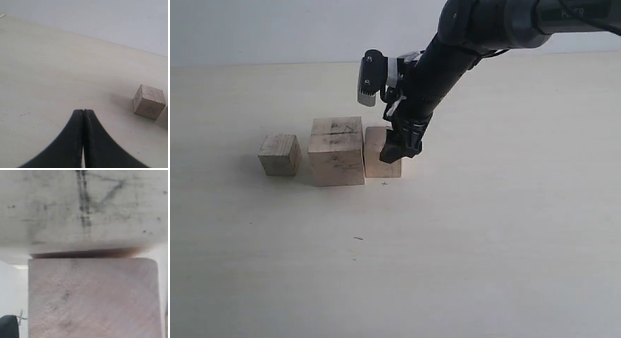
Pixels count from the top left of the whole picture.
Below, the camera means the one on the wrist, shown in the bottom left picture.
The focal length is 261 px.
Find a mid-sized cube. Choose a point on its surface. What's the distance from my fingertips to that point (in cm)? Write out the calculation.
Where the fingertips would meet: at (102, 331), depth: about 12.0 cm
Mid-sized cube: at (93, 327), depth: about 10.9 cm
Forward = object depth - fingertip depth = 10.9 - 12.0 = -1.1 cm
Right of the fingertips: about -0.4 cm
Down from the fingertips: about -0.5 cm
Straight-line distance = sqrt(forward^2 + right^2 + down^2) = sqrt((-1.1)^2 + (-0.4)^2 + (-0.5)^2) = 1.3 cm
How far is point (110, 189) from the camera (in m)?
0.101
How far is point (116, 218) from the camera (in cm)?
10.0
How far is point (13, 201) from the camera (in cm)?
9.5
